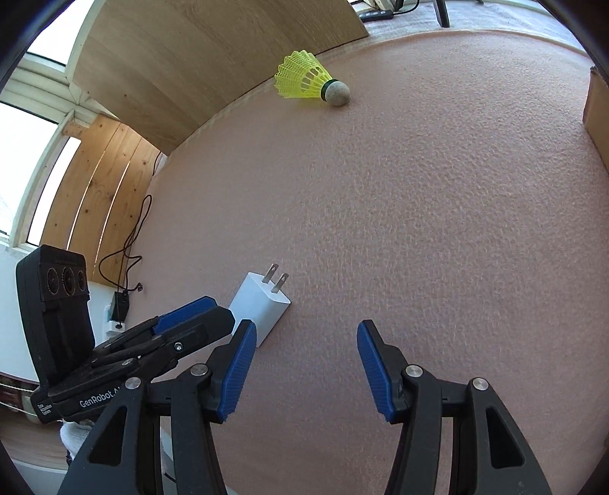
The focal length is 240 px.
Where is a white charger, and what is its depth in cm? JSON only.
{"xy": [259, 301], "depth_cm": 16.4}
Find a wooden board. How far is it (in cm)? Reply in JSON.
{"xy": [170, 88], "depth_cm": 30.9}
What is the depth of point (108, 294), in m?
0.425
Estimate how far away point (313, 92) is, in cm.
19.0
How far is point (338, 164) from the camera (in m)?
0.176
